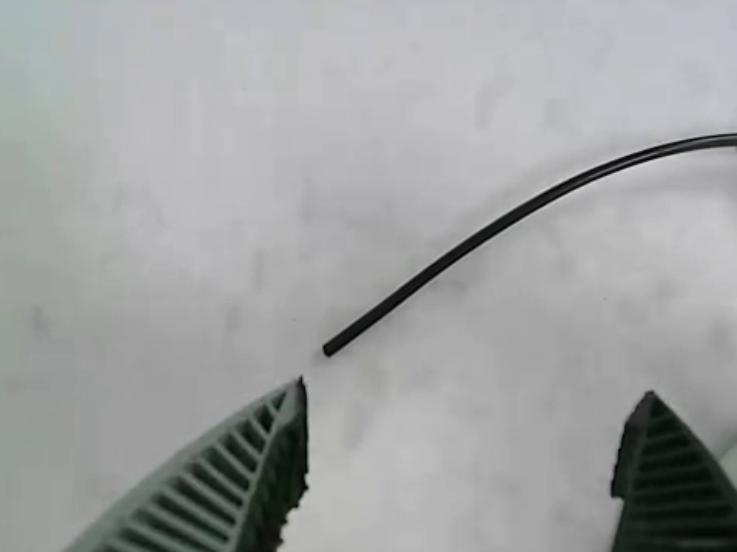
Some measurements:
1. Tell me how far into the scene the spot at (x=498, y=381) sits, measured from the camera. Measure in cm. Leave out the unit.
17.4
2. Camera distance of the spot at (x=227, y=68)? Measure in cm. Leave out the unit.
19.2
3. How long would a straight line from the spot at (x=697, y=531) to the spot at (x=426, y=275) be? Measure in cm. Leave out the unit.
9.1
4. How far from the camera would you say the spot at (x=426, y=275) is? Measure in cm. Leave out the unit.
17.6
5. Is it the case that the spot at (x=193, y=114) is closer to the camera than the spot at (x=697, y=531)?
No.
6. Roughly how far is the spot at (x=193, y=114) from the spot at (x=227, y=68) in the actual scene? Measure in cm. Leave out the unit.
1.6
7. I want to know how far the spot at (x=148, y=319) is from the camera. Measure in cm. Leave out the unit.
18.0
